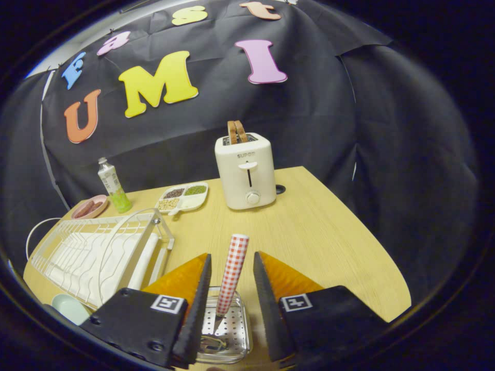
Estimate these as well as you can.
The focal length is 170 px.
1. Measured side to side, is the white toaster larger than 20 cm?
A) No
B) Yes
A
2. Estimate the distance between the camera and the white toaster.
A) 67.3 cm
B) 31.6 cm
B
